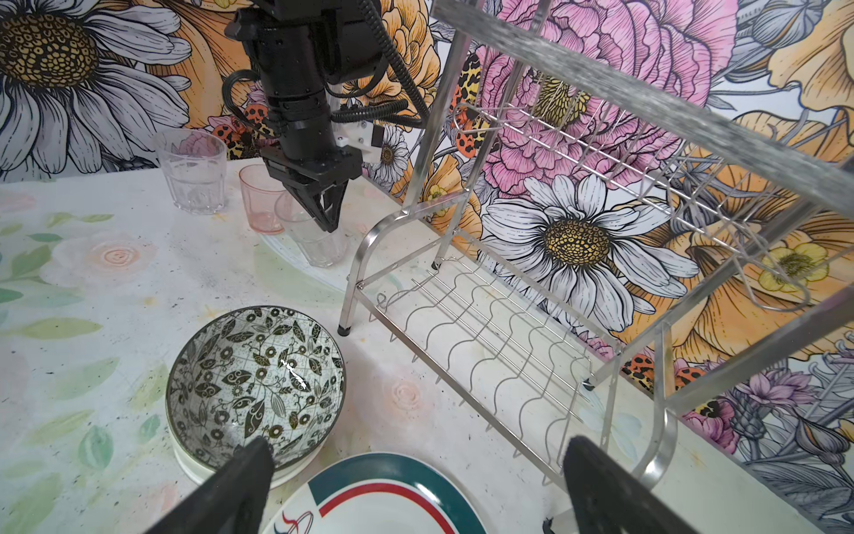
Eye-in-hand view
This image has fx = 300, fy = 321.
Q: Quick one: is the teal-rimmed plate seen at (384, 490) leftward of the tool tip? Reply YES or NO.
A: YES
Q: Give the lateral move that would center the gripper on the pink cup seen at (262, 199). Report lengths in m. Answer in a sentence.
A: Compared with the fingertips, the pink cup seen at (262, 199) sits off to the side by 0.218m left.
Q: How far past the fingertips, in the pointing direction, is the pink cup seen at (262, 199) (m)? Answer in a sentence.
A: The approach depth from the fingertips to the pink cup seen at (262, 199) is about 0.372m.
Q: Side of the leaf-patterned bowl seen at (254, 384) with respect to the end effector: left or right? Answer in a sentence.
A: The leaf-patterned bowl seen at (254, 384) is positioned to the gripper's left.
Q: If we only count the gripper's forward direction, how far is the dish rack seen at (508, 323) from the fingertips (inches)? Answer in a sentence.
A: Moving straight along its axis, the tool tip reaches the level of the dish rack seen at (508, 323) after 14.5in.
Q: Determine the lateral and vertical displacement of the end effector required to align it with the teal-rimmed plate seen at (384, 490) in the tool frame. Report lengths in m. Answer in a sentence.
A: Aligning the claw with the teal-rimmed plate seen at (384, 490) in the tool frame takes 0.028m left and 0.187m down.
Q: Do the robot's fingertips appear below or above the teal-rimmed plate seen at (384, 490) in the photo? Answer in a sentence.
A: The robot's fingertips appear above the teal-rimmed plate seen at (384, 490) in the photo.
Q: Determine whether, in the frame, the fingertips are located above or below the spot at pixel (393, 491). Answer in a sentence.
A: The fingertips appear above the spot at pixel (393, 491) in the frame.
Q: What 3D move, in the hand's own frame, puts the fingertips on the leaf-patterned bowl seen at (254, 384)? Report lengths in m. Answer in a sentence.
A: Measured from the fingertips in the tool frame, the leaf-patterned bowl seen at (254, 384) lies 0.140m left, 0.103m down and 0.135m forward.
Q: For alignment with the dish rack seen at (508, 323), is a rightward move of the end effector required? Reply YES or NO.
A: YES
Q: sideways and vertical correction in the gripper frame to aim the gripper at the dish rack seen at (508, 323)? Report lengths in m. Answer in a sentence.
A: The sideways and vertical offset from the gripper's axis to the dish rack seen at (508, 323) is 0.160m right and 0.204m down.
